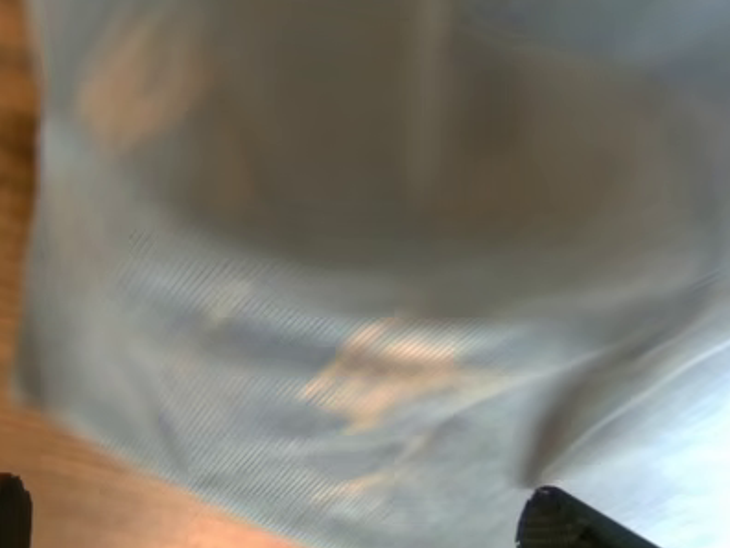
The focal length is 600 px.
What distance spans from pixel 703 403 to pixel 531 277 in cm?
4.1

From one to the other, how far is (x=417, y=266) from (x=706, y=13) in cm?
4.7

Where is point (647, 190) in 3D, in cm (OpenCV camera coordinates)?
(3.6, -1.1, 8.4)

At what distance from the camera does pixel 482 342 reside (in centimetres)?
8.5

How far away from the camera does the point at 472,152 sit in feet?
0.258

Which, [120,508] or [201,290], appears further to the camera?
[120,508]

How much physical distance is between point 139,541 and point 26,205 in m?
0.098

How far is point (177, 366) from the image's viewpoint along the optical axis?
84mm

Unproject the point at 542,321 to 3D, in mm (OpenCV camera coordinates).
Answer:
(24, 7, 85)

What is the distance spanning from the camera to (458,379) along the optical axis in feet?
0.290

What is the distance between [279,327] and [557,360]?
0.134 feet

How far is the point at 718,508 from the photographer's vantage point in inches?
4.40

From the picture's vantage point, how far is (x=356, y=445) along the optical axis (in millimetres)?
93

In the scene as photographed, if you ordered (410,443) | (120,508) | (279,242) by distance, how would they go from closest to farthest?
1. (279,242)
2. (410,443)
3. (120,508)

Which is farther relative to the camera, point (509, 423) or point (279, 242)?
point (509, 423)

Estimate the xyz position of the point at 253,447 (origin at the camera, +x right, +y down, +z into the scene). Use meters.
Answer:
(-0.017, 0.027, 0.091)

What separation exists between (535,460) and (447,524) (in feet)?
0.060

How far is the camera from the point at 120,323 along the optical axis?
0.081 meters

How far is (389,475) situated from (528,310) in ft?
0.116

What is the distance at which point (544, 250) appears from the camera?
8.2cm

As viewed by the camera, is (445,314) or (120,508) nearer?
(445,314)

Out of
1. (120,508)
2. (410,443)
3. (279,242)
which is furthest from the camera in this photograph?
(120,508)

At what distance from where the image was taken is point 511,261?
8.1cm
